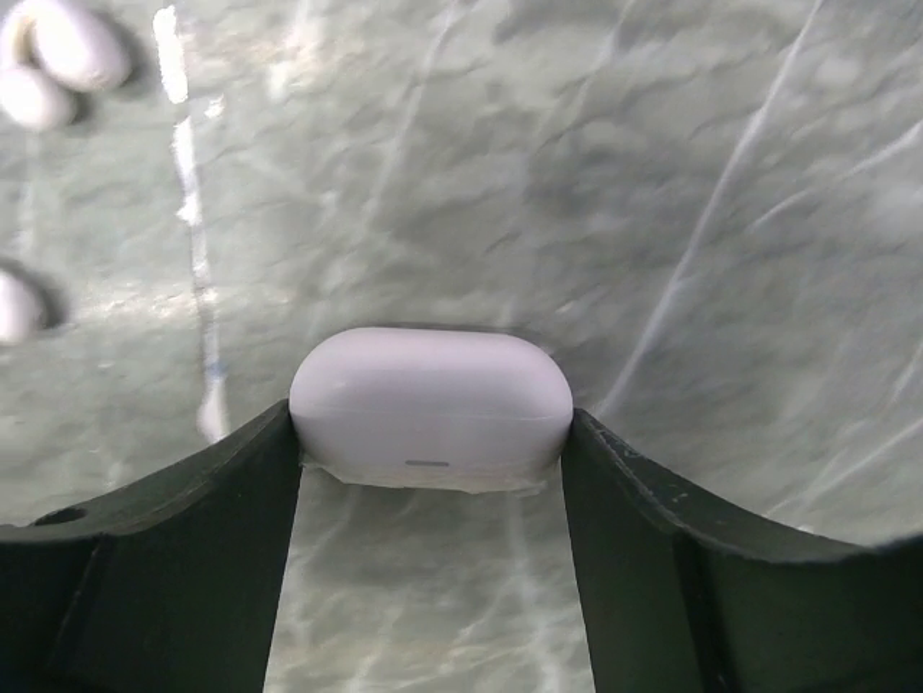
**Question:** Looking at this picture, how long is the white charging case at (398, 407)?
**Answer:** Best guess, 65 mm.

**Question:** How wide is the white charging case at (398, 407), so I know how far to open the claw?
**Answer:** Around 37 mm, I'd say.

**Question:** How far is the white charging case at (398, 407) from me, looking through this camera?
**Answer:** Approximately 125 mm.

